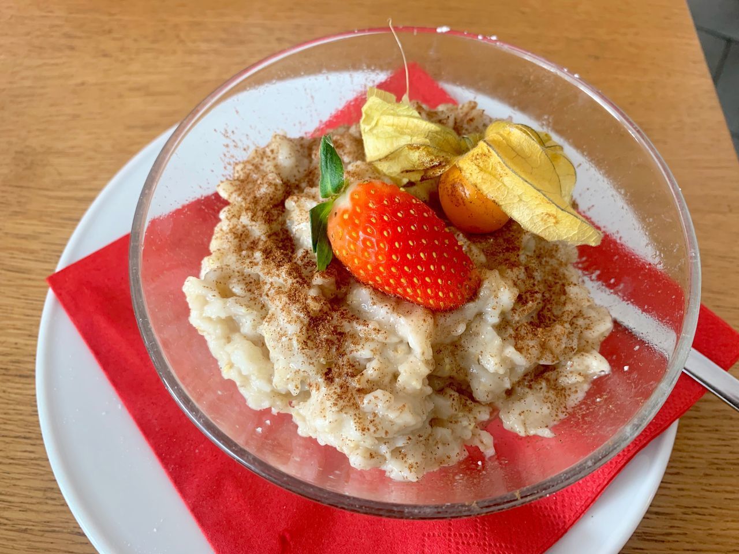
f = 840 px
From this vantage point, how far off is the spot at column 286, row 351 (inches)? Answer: 8.1 inches.
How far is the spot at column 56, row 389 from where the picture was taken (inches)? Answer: 9.2 inches.
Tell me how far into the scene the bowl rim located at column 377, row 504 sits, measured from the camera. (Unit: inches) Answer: 7.6 inches.
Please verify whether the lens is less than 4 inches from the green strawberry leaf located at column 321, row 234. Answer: No.
